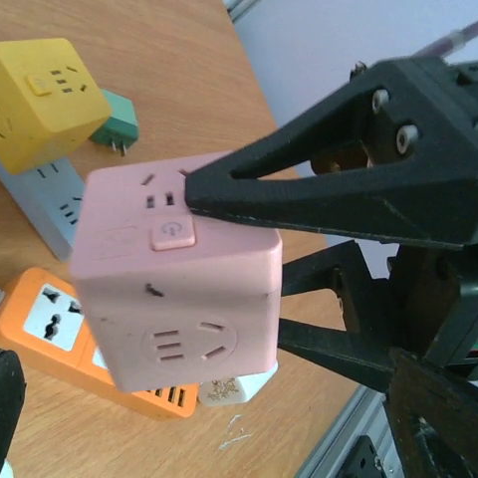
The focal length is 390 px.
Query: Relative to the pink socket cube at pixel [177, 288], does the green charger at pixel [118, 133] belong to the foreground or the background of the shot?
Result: the background
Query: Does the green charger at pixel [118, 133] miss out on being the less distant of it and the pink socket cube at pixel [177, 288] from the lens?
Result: yes
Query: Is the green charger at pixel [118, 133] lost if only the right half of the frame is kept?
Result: yes
